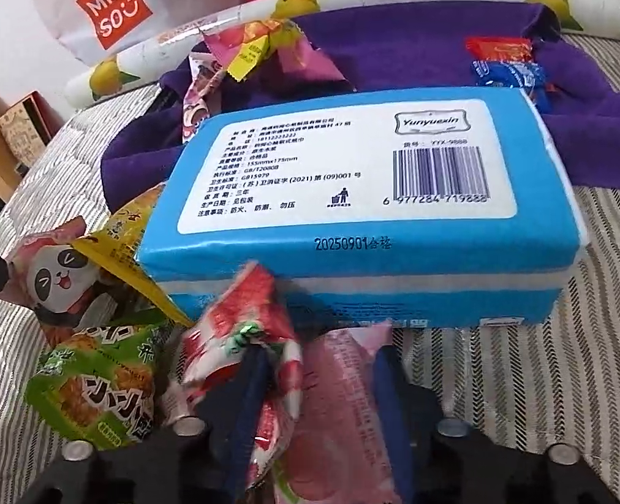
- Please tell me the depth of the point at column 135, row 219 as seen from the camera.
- 16.3 centimeters.
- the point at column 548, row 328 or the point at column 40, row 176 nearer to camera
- The point at column 548, row 328.
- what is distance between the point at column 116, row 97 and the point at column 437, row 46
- 38.7 centimeters.
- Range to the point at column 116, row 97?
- 41.5 centimeters.
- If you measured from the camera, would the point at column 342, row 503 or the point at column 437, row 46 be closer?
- The point at column 342, row 503.
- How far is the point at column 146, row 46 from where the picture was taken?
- 35.5 centimeters.
